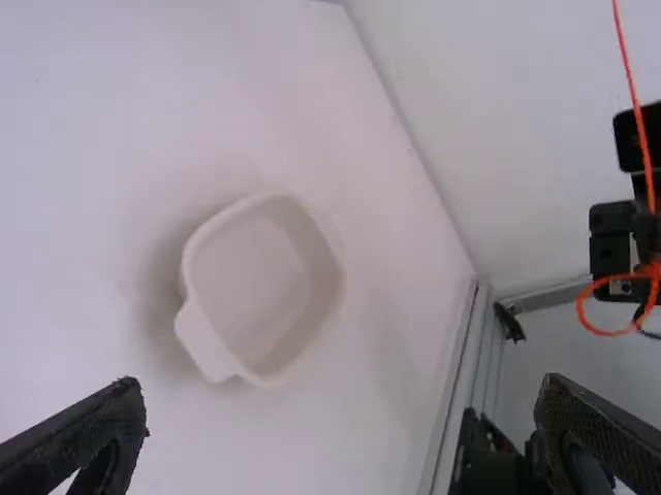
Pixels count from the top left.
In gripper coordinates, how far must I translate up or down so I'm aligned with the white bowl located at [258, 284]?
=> 127 millimetres down
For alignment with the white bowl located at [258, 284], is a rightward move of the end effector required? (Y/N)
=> N
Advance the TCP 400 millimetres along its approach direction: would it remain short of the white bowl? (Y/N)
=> N
